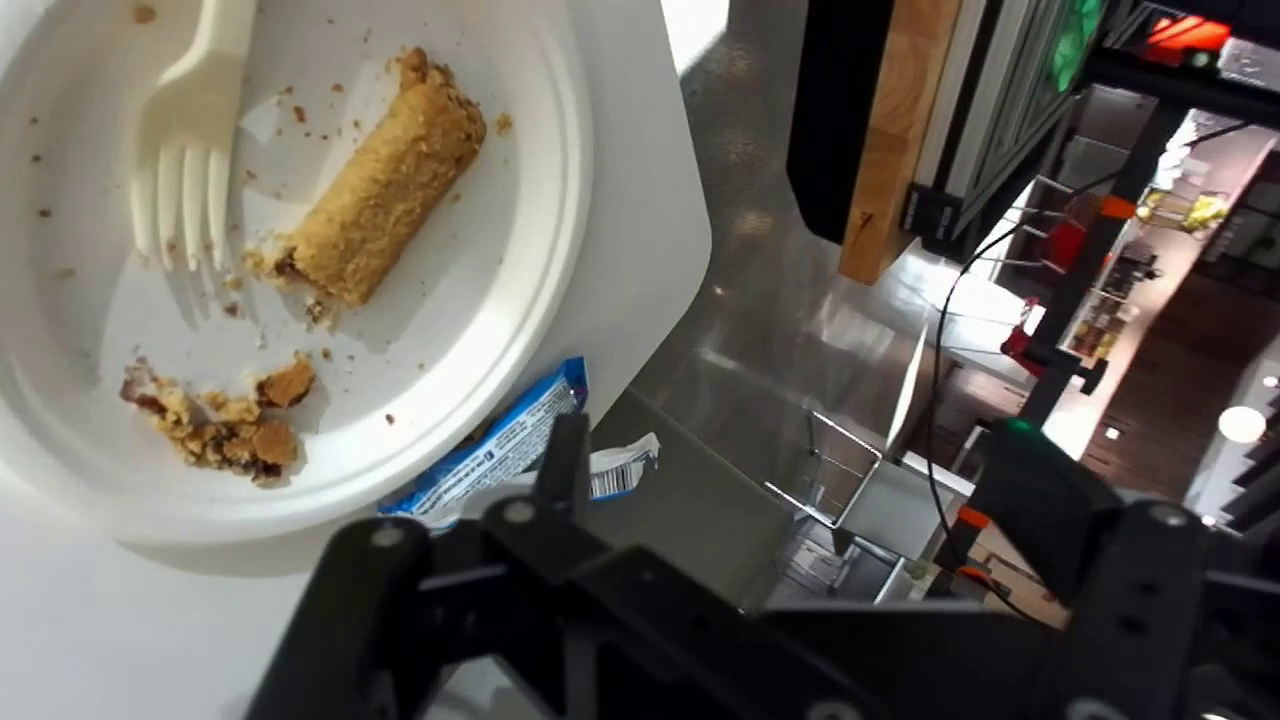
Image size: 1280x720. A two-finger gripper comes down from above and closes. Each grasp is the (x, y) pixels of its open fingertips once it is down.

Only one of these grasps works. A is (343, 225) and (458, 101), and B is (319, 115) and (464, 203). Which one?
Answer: B

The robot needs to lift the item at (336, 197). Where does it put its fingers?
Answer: [[323, 141], [429, 223]]

